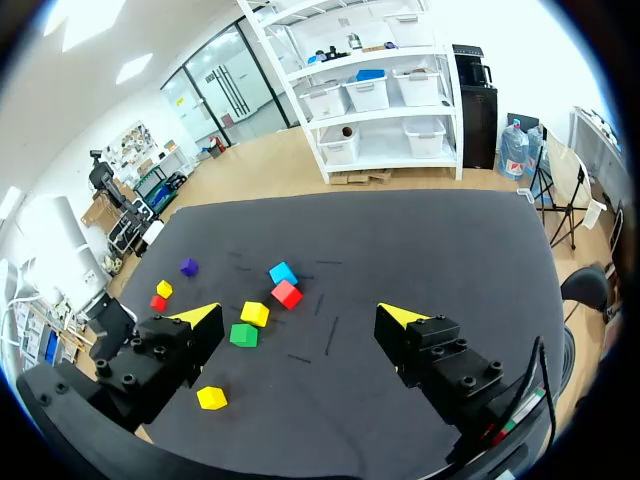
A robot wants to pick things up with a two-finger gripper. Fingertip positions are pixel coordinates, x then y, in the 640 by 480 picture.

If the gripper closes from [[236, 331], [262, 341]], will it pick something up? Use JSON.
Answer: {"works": true}

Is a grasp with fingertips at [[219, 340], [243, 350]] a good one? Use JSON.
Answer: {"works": false, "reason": "finger_hits_object"}

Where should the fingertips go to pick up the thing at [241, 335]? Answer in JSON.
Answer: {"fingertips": [[231, 346], [266, 343]]}

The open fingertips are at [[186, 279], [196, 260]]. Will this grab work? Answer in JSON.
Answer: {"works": true}

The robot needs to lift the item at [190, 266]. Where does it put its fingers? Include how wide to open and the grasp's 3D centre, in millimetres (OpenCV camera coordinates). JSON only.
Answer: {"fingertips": [[184, 279], [198, 260]], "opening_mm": 63, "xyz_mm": [-291, 93, 474]}

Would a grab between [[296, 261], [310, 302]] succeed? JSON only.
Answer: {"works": false, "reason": "slips"}

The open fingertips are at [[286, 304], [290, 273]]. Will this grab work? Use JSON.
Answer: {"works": false, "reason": "too_narrow"}

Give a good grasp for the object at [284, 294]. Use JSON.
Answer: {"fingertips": [[277, 303], [302, 279]]}

